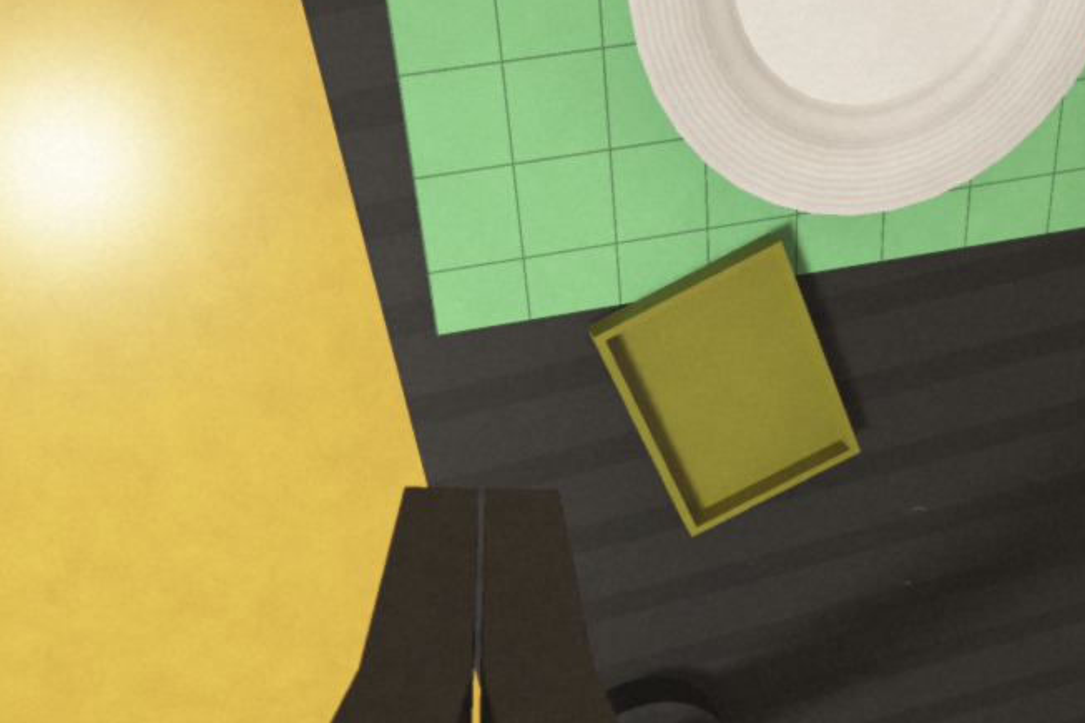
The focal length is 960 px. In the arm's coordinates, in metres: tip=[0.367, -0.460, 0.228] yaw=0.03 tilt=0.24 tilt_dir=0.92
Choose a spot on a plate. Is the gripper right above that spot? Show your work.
Plate: at (866, 49)
Where the gripper would land: (378, 112)
Offset right in the image ≈ 0.202 m
Offset up in the image ≈ 0.028 m
Image right, in the arm's axes = (cos(yaw), sin(yaw)) = (cos(0.03), sin(0.03)) = (1.000, 0.030)
Image up, in the arm's axes = (-sin(yaw), cos(yaw)) = (-0.030, 1.000)
Move = offset right · image right + offset up · image up = 0.202 · (1.000, 0.030) + 0.028 · (-0.030, 1.000) = (0.201, 0.034) m
New position = tip + move = (0.367, -0.460) + (0.201, 0.034) = (0.568, -0.426) m
Distance to move = √(0.201² + 0.034²) = 0.204 m
Lined up (within 0.02 m)? 0.204 ≥ 0.02, so no
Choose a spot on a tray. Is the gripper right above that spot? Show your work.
Tray: at (728, 384)
Where the gripper would land: (378, 112)
Offset right in the image ≈ 0.161 m
Offset up in the image ≈ -0.125 m
Image right, in the arm's axes = (cos(yaw), sin(yaw)) = (cos(0.03), sin(0.03)) = (1.000, 0.030)
Image up, in the arm's axes = (-sin(yaw), cos(yaw)) = (-0.030, 1.000)
Move = offset right · image right + offset up · image up = 0.161 · (1.000, 0.030) + (-0.125) · (-0.030, 1.000) = (0.165, -0.120) m
New position = tip + move = (0.367, -0.460) + (0.165, -0.120) = (0.532, -0.580) m
Distance to move = √(0.165² + (-0.120)²) = 0.204 m
Lined up (within 0.02 m)? 0.204 ≥ 0.02, so no
